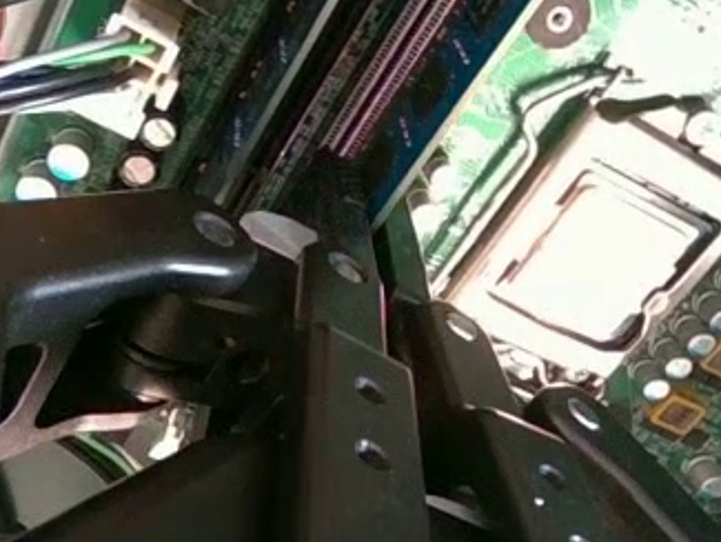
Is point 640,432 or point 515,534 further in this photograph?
point 640,432

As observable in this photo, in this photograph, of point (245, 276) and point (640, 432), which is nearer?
point (245, 276)

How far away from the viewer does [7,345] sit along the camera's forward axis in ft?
0.27

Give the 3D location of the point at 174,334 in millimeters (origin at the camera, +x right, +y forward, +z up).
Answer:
(-24, 111, -8)

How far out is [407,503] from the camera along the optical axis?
8.5 centimetres

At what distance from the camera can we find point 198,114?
16.2cm

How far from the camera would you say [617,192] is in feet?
0.60

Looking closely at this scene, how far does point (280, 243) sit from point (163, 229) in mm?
24

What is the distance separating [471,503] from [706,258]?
11.4 centimetres

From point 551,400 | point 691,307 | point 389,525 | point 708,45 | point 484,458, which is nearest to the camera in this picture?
point 389,525

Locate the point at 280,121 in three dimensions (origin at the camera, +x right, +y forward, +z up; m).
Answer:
(-0.015, 0.162, 0.028)

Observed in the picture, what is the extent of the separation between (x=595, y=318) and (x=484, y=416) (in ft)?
0.32

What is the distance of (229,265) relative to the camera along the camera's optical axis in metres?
0.12

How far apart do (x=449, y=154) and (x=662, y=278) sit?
56 millimetres

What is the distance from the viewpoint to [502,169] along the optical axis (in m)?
0.18

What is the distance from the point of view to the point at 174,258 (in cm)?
10.7

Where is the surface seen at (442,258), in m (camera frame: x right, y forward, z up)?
(0.017, 0.189, 0.003)

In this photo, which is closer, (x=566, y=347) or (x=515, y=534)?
(x=515, y=534)

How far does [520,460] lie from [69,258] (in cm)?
5.5

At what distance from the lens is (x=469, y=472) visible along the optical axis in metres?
0.10

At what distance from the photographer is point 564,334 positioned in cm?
19.9

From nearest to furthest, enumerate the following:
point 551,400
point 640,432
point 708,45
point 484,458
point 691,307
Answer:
point 484,458, point 551,400, point 708,45, point 691,307, point 640,432

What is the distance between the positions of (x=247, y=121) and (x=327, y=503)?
8.7 cm
